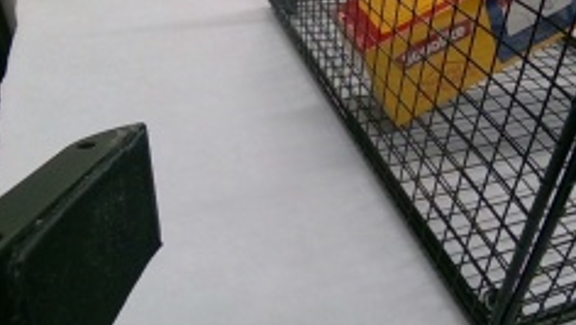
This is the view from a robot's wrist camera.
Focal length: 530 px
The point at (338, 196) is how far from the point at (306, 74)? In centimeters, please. Approximately 13.0 centimeters
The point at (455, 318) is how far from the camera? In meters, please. Approximately 0.218 meters
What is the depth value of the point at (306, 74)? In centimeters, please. Approximately 38.1 centimeters
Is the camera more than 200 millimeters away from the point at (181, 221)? Yes
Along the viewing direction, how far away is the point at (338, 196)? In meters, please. Approximately 0.280 meters
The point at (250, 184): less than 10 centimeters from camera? No
